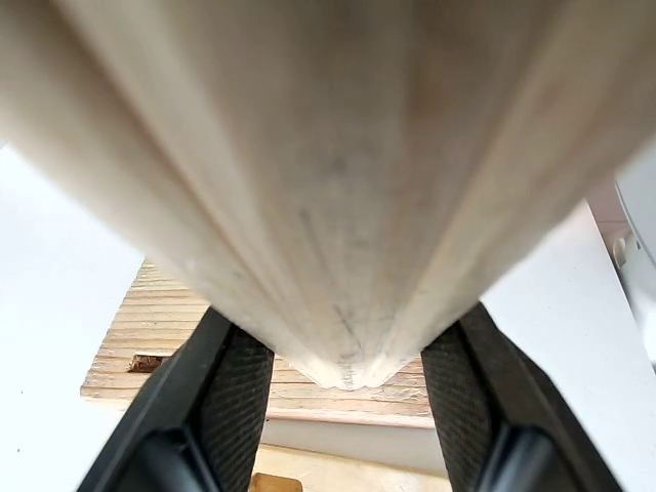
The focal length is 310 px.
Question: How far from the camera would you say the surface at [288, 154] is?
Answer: Maybe 3.7 cm.

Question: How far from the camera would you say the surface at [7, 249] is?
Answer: Maybe 34.7 cm.

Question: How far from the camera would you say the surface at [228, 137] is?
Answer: Maybe 3.6 cm.

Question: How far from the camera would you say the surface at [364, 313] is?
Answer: Maybe 6.2 cm.

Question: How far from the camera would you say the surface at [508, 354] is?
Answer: Maybe 6.2 cm.

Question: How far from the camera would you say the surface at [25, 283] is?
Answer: Maybe 31.4 cm.

